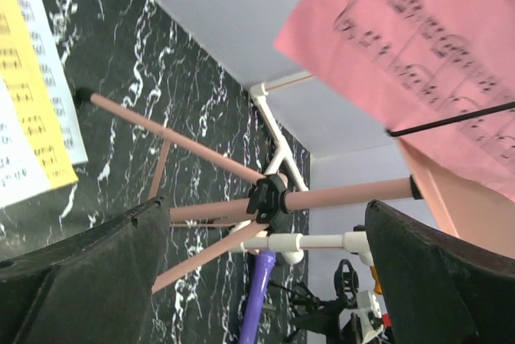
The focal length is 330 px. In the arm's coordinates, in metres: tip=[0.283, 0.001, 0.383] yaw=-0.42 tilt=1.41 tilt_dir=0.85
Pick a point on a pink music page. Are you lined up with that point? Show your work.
Pink music page: at (435, 48)
Where the gripper would land if lowered vertically: left of the image
Gap right in the image ~ 0.021 m
Gap up in the image ~ 0.068 m
Image right, in the arm's axes = (cos(yaw), sin(yaw)) = (cos(-0.42), sin(-0.42)) = (0.913, -0.408)
Image up, in the arm's axes = (-sin(yaw), cos(yaw)) = (0.408, 0.913)
Move = gap right * image right + gap up * image up = 0.021 * (0.913, -0.408) + 0.068 * (0.408, 0.913) = (0.047, 0.054) m
Goal = tip + move = (0.283, 0.001) + (0.047, 0.054) = (0.330, 0.055) m
Distance to move = sqrt(0.047**2 + 0.054**2) = 0.072 m
Lined up (within 0.02 m)? 0.072 >= 0.02, so no
